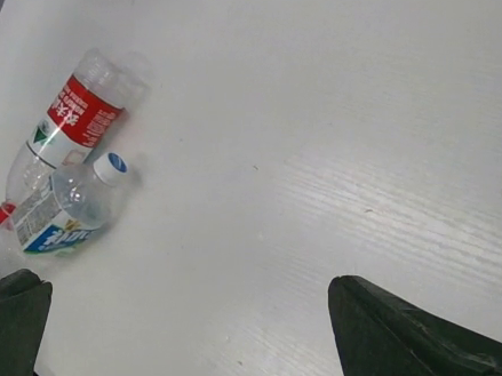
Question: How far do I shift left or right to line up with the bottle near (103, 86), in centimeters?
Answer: Left 9.2 centimeters.

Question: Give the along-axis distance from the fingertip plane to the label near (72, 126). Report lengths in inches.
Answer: 12.5 inches.

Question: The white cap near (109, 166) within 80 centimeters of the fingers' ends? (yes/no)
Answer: Yes.

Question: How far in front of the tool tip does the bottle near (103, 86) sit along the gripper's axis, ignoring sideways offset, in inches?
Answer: 13.5 inches.

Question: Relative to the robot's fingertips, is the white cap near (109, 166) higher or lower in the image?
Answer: Higher.

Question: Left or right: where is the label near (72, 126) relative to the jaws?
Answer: Left.

